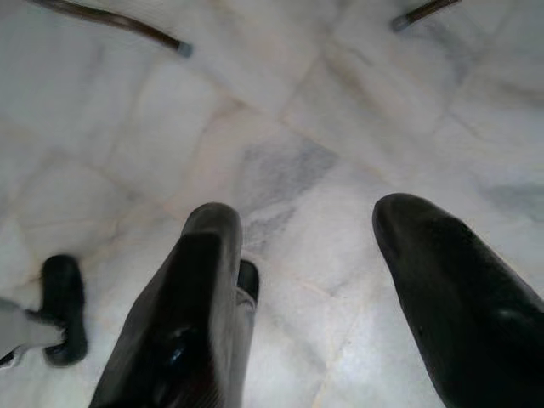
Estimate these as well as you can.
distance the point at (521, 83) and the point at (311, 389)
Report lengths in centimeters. 78.9 centimeters
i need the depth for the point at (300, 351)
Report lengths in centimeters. 64.0 centimeters
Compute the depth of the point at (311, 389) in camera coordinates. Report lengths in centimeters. 63.4 centimeters
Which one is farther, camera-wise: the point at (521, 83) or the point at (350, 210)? the point at (521, 83)
